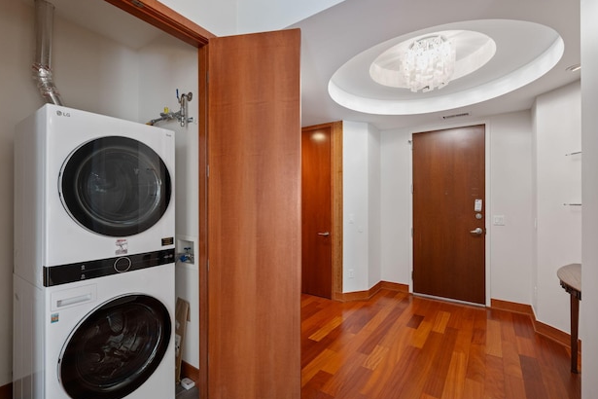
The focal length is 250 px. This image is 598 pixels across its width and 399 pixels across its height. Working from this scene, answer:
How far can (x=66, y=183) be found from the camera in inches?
45.6

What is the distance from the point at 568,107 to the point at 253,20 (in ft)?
9.24

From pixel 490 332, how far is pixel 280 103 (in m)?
2.97

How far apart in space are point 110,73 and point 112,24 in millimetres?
356

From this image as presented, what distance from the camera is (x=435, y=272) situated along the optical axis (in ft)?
10.9

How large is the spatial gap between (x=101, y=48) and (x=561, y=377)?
4.33 m

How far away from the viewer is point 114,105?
205cm

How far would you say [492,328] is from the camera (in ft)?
8.42

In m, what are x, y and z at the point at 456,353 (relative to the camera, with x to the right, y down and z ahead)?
(1.35, 1.32, 2.13)

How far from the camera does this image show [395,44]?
202 centimetres

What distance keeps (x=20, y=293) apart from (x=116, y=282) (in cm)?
57

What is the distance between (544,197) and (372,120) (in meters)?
1.95

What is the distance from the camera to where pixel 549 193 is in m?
2.38

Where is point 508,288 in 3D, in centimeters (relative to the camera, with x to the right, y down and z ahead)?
(249, 106, 294)

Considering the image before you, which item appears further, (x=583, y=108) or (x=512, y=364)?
(x=512, y=364)

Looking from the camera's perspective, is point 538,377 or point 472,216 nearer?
point 538,377

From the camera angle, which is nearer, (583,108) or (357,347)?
(583,108)

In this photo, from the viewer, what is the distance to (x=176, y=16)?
1318mm

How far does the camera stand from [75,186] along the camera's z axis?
1188mm

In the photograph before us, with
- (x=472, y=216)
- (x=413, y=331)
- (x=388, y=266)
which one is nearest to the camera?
(x=413, y=331)

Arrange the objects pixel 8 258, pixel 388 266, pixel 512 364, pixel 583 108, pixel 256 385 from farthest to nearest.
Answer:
pixel 388 266 → pixel 512 364 → pixel 8 258 → pixel 256 385 → pixel 583 108

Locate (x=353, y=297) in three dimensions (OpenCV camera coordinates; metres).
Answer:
(0.72, 1.29, 3.29)

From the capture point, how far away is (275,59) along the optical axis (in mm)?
1357
